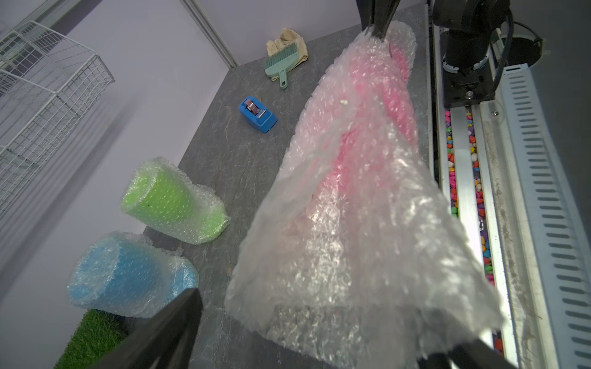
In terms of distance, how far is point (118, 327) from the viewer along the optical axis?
429 mm

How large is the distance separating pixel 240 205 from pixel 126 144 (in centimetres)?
41.1

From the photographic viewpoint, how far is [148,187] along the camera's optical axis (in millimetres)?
338

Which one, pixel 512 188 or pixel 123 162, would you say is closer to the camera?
pixel 512 188

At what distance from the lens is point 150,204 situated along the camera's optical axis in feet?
1.12

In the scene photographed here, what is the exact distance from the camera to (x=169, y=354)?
0.250ft

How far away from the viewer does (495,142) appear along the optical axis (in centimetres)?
31.3

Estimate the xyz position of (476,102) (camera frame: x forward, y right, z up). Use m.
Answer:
(0.350, 0.303, 0.126)

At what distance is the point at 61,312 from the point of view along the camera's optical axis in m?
0.49

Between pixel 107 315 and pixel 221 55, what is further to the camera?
pixel 221 55

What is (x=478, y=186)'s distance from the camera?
301 mm

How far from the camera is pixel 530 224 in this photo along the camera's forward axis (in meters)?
0.25

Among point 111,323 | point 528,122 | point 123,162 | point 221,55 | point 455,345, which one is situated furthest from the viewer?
point 221,55

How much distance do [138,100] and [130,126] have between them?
0.268 ft

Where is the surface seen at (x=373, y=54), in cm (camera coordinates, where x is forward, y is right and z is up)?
(14.5, 5.3, 8.4)

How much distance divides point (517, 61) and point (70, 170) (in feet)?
3.15

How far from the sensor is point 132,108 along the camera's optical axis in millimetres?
608

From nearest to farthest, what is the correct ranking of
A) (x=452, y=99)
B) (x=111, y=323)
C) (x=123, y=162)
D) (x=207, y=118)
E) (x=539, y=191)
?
(x=539, y=191) → (x=452, y=99) → (x=111, y=323) → (x=123, y=162) → (x=207, y=118)

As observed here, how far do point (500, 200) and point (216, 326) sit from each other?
47.9 centimetres

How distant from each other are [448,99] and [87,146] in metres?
0.82

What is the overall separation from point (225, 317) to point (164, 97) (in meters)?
0.66

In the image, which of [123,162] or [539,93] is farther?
[123,162]

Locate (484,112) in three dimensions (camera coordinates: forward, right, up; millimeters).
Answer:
(339, 306, 107)
